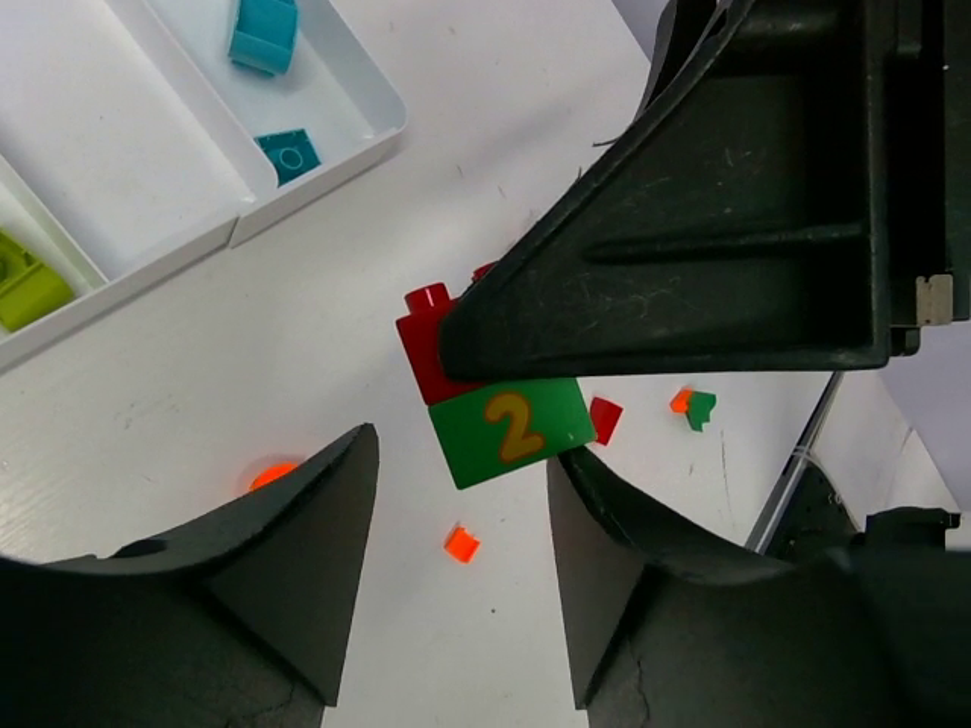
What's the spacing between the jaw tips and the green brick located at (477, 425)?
1.1 inches
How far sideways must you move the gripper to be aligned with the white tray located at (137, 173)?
7.2 inches to the left
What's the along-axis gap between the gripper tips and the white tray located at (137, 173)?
7.8 inches
